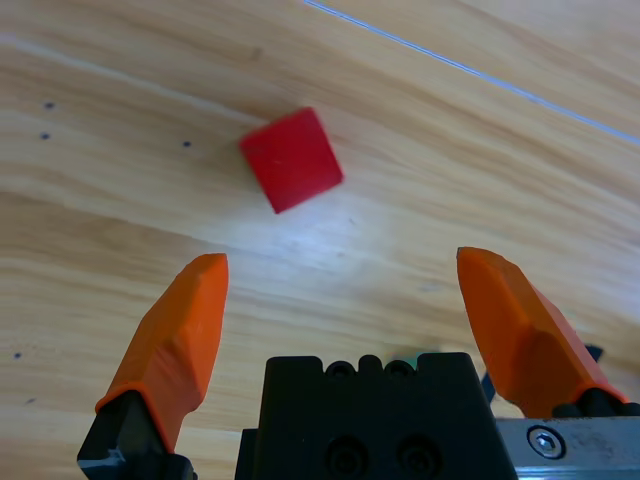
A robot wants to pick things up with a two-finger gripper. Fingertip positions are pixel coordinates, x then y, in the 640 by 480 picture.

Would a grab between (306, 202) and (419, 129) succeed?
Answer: No

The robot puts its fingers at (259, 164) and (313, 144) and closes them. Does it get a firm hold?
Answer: No

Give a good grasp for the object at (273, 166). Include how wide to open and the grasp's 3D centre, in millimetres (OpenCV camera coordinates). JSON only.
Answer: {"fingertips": [[237, 181], [337, 131]], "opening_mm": 62, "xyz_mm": [-17, -49, 220]}

